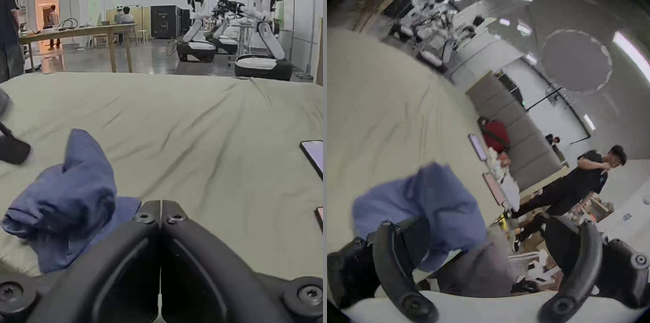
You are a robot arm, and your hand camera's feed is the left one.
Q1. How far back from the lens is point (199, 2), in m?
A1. 3.000 meters.

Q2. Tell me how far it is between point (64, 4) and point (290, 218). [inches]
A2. 318.0 inches.

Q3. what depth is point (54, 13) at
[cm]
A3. 570.3 centimeters.

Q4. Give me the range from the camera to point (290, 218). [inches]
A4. 13.2 inches.

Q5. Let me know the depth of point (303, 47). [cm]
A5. 272.0 centimeters.

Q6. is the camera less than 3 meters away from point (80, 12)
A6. No.

